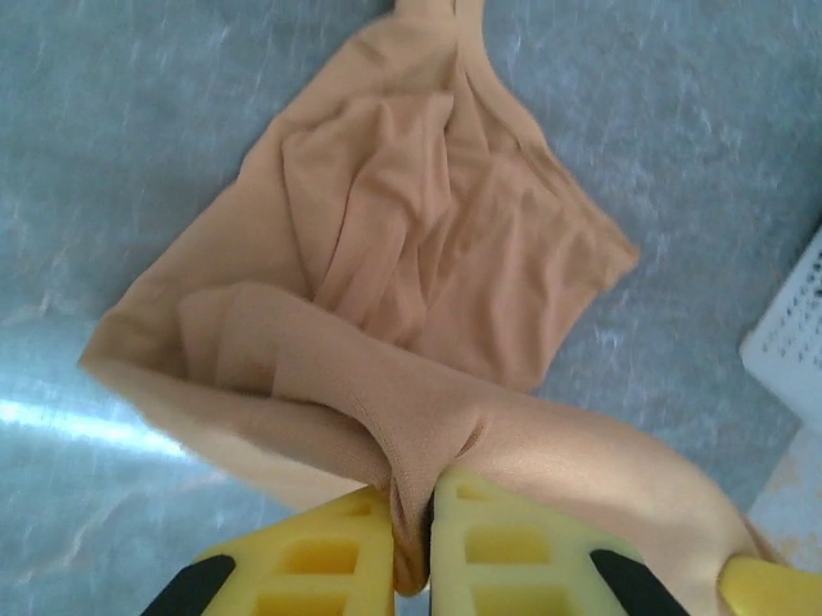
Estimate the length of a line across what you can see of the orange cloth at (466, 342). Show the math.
Real size ~ 23.5 cm
Opposite edges: (248, 154), (722, 563)
Size in the image = sqrt((722 - 248)**2 + (563 - 154)**2) = 626 px
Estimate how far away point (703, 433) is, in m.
0.441
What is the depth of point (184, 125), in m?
0.190
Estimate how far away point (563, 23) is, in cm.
24.9
